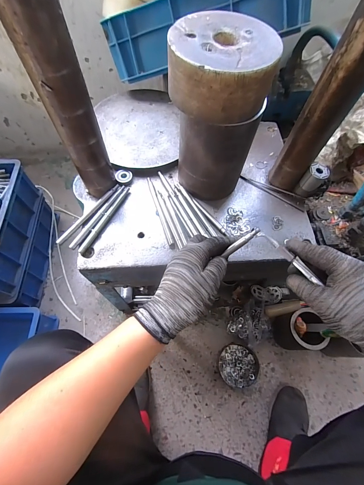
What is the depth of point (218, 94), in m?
0.349
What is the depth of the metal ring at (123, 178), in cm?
51.3
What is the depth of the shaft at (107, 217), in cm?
47.2
